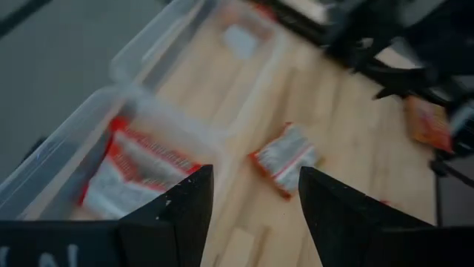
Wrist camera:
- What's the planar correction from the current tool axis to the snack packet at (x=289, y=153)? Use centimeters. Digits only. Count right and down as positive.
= (8.7, 13.6)
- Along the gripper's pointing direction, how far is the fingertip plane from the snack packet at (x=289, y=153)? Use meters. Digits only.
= 0.333
